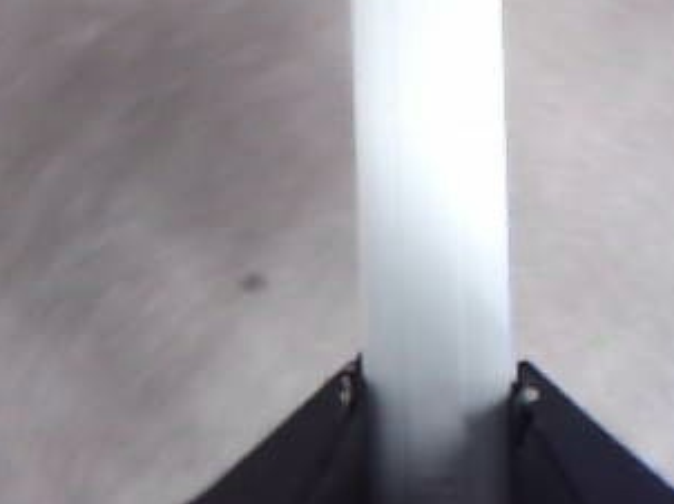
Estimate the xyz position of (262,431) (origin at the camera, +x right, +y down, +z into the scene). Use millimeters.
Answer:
(-19, 47, 273)

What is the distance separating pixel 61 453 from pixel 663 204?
0.174m

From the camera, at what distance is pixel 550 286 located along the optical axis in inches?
10.67

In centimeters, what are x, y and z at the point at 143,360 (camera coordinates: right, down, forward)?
(-5.1, 2.8, 27.8)

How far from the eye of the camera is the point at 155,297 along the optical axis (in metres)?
0.279

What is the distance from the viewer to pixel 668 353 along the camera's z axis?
0.874 feet

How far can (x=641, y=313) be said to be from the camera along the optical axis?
268 millimetres

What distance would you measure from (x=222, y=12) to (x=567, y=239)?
0.381 feet

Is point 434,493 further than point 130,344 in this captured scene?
No

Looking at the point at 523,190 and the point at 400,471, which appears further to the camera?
the point at 523,190

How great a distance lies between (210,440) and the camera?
0.274 metres

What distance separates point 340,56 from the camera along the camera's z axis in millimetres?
283

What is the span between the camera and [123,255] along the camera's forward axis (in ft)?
0.923

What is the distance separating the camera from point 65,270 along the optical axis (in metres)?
0.282

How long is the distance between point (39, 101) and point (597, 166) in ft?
0.509

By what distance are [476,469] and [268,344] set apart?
16.2cm

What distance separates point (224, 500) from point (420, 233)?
3.7 centimetres

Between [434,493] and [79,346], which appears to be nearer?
[434,493]

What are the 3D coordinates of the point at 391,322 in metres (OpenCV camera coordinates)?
(0.006, 0.008, 0.116)

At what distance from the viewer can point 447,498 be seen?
0.116m

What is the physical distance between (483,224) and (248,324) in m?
0.168
